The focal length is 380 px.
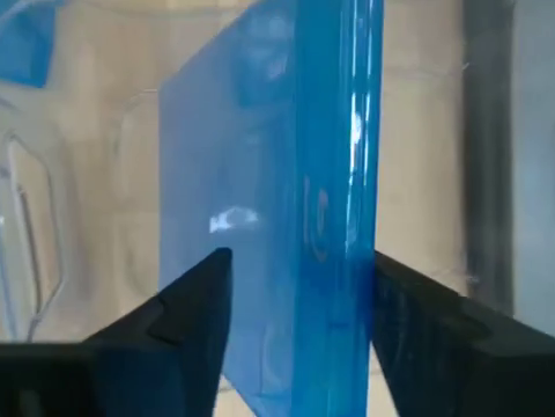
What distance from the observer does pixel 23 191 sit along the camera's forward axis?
225mm

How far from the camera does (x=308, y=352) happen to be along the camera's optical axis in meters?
0.094

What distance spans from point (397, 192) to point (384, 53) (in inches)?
3.55

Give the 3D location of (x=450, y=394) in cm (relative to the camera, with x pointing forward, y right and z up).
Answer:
(6.4, 2.9, -3.1)

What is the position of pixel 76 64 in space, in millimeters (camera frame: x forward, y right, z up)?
(225, -125, 89)

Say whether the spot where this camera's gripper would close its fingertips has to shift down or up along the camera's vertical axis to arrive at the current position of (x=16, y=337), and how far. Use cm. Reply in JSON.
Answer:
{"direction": "down", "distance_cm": 6.4}

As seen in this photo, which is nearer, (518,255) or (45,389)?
(45,389)

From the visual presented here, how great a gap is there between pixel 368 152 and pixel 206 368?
5.9cm

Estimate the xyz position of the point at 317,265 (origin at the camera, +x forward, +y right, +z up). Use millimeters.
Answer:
(91, 9, -14)

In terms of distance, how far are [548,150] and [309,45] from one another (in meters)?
0.229

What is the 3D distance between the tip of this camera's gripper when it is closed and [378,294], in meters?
0.028

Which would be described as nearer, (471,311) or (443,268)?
(471,311)

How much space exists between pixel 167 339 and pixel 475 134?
25.3 cm

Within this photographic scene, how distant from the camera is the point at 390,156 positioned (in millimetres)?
252

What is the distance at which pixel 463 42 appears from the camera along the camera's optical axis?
0.829 feet

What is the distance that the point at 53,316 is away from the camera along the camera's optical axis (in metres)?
0.232

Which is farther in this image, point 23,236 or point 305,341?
point 23,236

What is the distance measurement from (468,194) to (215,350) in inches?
8.90

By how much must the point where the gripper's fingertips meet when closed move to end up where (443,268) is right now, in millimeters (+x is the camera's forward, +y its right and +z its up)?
(150, 107, -21)

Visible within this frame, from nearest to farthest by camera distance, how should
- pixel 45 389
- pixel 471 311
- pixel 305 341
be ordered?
pixel 45 389, pixel 471 311, pixel 305 341

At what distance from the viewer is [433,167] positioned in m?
0.256

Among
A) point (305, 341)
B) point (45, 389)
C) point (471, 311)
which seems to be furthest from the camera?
point (305, 341)

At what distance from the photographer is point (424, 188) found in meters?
0.256

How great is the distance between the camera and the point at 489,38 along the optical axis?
247 mm

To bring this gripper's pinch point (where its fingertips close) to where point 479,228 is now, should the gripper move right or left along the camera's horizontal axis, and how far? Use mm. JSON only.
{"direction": "right", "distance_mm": 130}

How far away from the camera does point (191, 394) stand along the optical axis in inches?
2.66

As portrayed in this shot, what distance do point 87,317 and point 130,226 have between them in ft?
0.216
